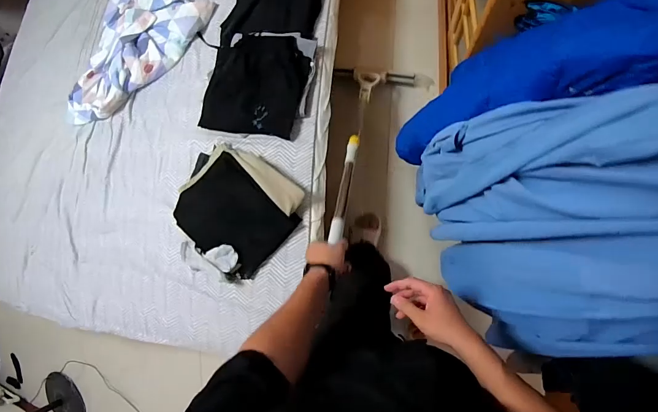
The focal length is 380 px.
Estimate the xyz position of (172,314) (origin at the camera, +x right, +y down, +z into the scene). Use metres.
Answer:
(-0.499, 0.333, 1.080)

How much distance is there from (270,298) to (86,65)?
1190 mm

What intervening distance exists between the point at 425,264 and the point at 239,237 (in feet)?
2.266

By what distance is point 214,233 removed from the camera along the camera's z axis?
1036mm

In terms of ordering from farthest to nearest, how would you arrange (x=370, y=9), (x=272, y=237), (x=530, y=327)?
(x=370, y=9) → (x=272, y=237) → (x=530, y=327)

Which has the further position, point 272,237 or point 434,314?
point 272,237

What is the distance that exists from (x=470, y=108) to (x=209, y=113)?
2.613ft

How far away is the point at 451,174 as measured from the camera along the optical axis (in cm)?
67.0

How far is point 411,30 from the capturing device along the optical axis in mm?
1597

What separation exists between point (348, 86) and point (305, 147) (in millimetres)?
514

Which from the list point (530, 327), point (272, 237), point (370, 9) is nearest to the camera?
point (530, 327)

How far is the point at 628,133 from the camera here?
26.6cm

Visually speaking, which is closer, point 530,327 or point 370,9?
point 530,327

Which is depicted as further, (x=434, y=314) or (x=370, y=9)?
(x=370, y=9)

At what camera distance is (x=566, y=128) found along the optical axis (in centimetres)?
35.7

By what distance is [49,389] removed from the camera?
5.266 ft

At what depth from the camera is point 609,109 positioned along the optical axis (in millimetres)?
292

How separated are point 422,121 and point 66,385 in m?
2.249

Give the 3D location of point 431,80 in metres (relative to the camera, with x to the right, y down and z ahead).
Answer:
(0.426, -0.539, 1.496)

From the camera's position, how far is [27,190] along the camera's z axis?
1.219 m

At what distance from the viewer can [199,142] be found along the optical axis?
111.5 cm

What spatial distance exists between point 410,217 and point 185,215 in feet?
2.749

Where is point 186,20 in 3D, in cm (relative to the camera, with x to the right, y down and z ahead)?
(-51.1, -64.7, 113.5)
